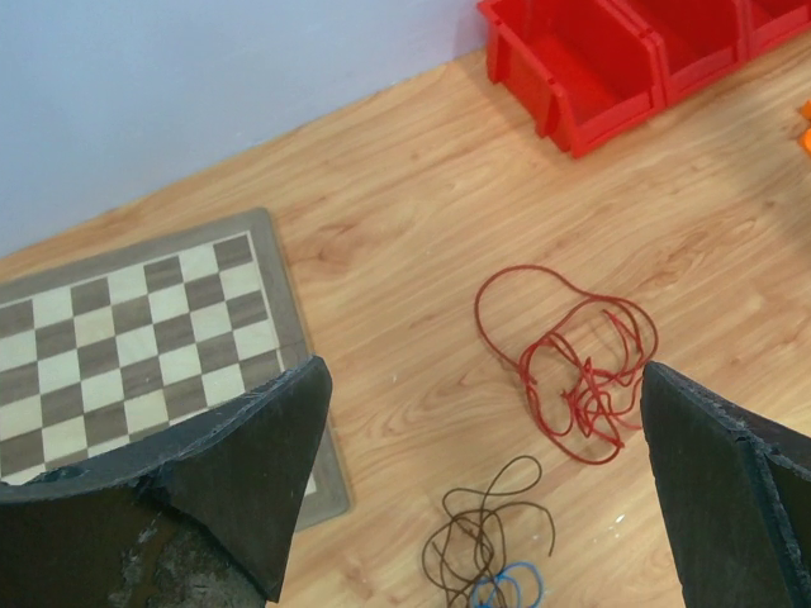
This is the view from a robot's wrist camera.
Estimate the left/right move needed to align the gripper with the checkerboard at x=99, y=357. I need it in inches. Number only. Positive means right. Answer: -12.6
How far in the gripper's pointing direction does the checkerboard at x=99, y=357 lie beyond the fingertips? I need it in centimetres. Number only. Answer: 16.9
